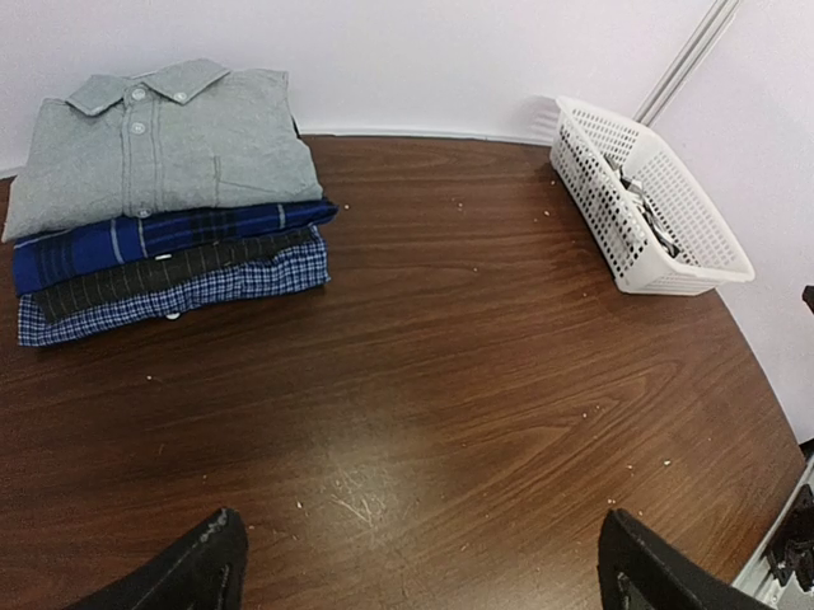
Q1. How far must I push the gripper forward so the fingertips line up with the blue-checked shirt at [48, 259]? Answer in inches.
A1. About 6.3 in.

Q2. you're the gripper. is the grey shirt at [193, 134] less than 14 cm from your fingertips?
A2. No.

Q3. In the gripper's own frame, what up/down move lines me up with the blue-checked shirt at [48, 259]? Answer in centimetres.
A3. 3.1 cm up.

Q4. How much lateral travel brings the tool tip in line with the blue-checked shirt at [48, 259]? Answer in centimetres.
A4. 26.9 cm to the left.

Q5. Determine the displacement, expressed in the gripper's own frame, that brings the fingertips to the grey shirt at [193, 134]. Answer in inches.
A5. 6.9 in to the left / 4.0 in up / 9.7 in forward.

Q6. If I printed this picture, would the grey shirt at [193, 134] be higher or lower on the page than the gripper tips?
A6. Higher.

